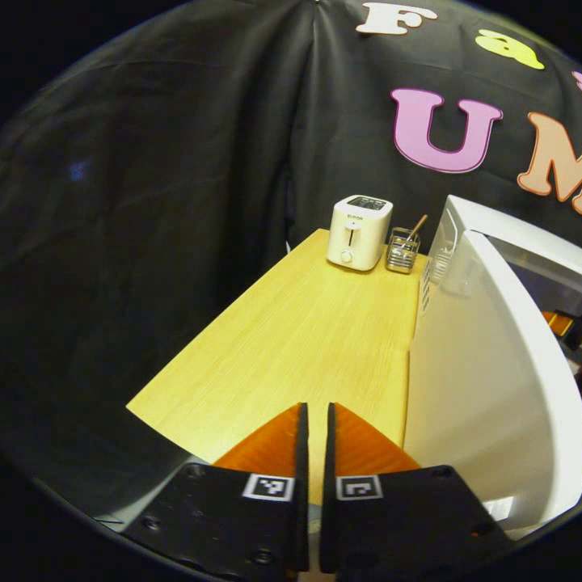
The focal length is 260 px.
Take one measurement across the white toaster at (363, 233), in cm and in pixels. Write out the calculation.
Physical span: about 13.2 cm
Edges: (330, 226), (385, 238)
Span in pixels = sqrt((385 - 330)^2 + (238 - 226)^2) = 56 px
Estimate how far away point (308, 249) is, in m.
0.693
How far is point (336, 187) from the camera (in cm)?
76.0
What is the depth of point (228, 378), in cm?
31.4
